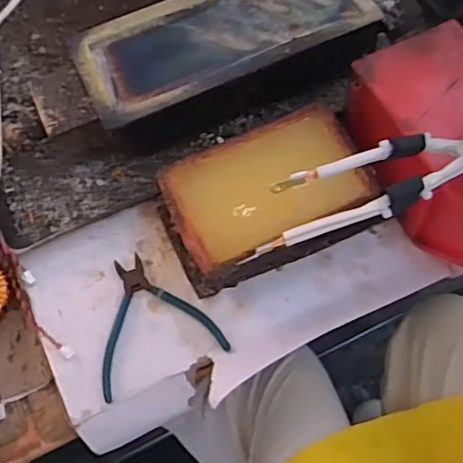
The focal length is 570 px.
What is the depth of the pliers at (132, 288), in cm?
58.6
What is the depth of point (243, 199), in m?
0.572
